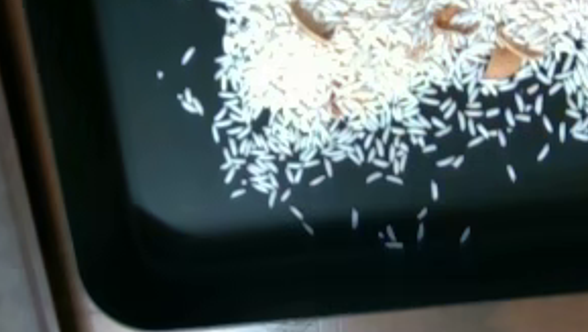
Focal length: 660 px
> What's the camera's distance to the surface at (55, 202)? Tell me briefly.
In this image, the depth of the surface at (55, 202) is roughly 25.5 cm.
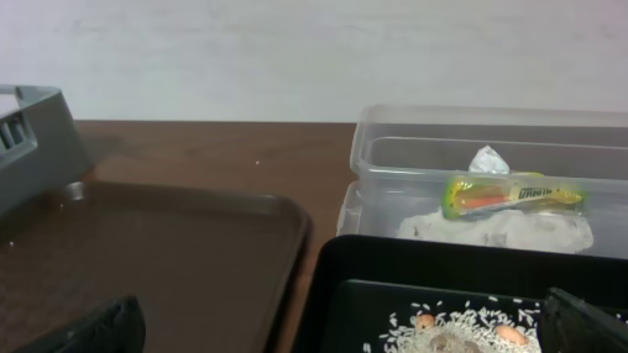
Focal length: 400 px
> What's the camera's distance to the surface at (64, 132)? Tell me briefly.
In this image, the depth of the surface at (64, 132) is roughly 48.1 cm.
